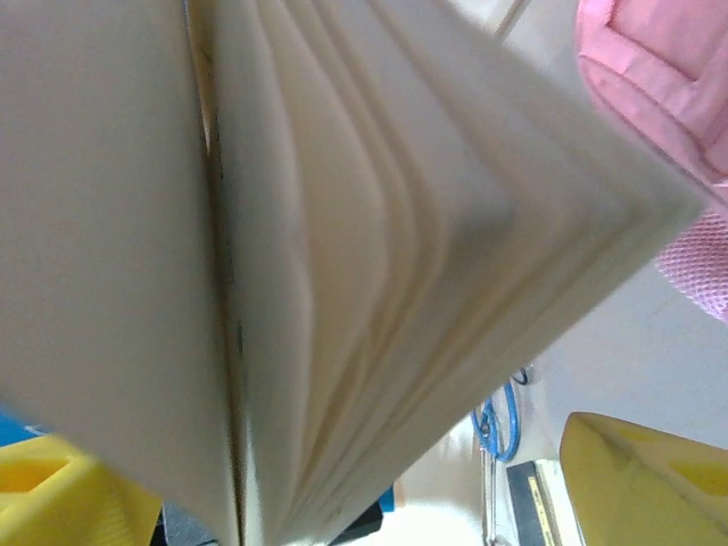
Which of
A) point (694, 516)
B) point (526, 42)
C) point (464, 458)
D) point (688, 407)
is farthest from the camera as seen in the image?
point (464, 458)

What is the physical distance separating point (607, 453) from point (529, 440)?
466 millimetres

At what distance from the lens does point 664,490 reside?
0.207 ft

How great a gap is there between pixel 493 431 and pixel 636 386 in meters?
0.297

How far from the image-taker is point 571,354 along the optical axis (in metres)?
0.405

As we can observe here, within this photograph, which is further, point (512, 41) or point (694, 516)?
point (512, 41)

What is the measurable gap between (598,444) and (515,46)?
525mm

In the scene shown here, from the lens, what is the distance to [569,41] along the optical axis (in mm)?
397

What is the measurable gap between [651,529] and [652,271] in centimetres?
29.6

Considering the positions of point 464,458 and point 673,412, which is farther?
point 464,458

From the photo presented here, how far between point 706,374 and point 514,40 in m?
0.415

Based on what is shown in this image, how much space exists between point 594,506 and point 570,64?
1.358 feet

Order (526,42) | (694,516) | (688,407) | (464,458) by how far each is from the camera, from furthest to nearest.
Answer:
1. (464,458)
2. (526,42)
3. (688,407)
4. (694,516)

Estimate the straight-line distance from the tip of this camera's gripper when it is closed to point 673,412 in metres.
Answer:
0.280

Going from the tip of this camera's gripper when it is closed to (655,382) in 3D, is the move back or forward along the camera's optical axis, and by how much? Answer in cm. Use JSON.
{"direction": "forward", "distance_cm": 20.5}

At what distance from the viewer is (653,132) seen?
0.714ft

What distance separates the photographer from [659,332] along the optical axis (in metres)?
0.295

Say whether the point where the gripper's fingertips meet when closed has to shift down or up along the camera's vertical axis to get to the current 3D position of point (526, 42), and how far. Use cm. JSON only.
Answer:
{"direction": "up", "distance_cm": 28.4}

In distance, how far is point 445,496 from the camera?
2.223ft

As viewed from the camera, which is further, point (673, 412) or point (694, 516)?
point (673, 412)

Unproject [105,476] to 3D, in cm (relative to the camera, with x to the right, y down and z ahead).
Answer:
(-4.1, 3.2, 7.1)

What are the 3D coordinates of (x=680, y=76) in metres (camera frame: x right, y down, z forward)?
(0.143, -0.088, 0.198)

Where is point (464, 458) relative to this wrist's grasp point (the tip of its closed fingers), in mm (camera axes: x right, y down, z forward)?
(157, 253, 591)

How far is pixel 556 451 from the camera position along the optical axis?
1.422 ft

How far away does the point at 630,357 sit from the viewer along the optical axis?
324mm

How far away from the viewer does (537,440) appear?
18.65 inches

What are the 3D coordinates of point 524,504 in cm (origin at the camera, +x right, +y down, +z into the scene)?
(17.6, 25.0, 47.9)
